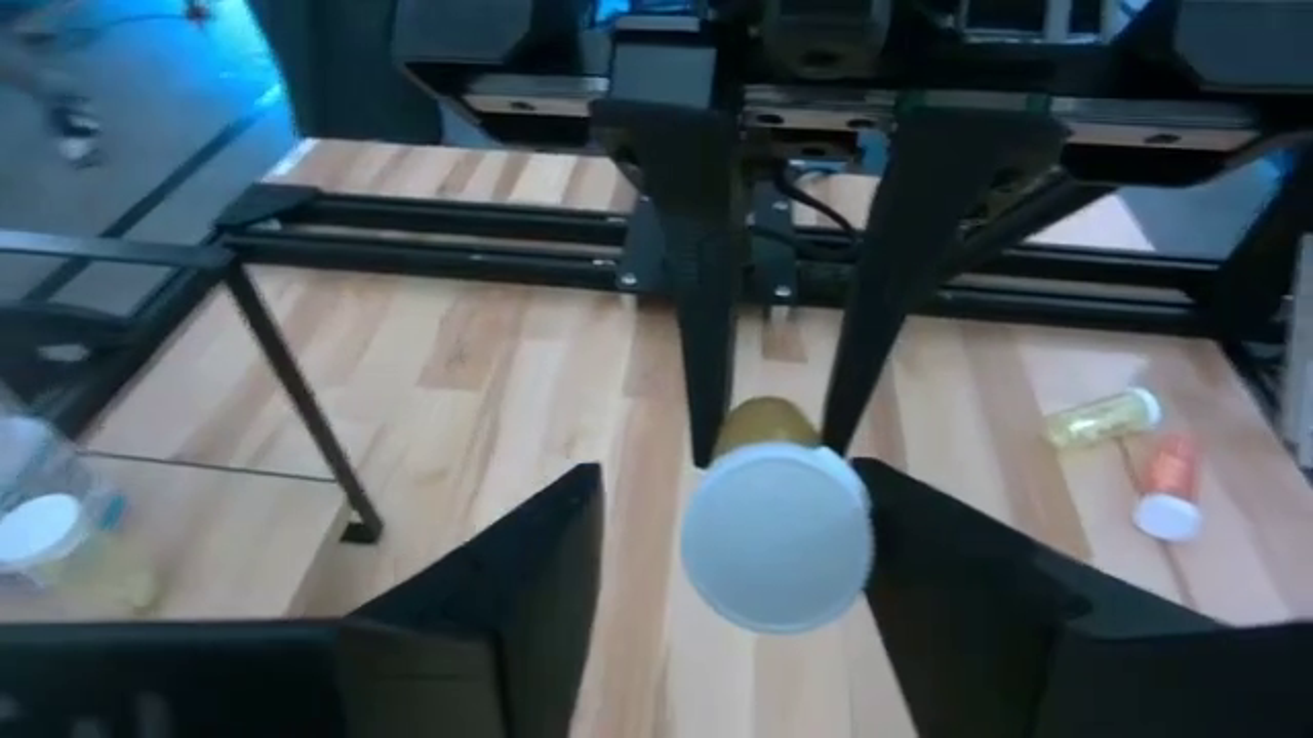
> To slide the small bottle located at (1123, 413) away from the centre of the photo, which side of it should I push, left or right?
Left
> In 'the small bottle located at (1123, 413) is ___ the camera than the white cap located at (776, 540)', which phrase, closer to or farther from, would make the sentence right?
Farther from
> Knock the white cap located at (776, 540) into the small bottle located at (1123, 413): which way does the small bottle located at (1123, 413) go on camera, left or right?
Right
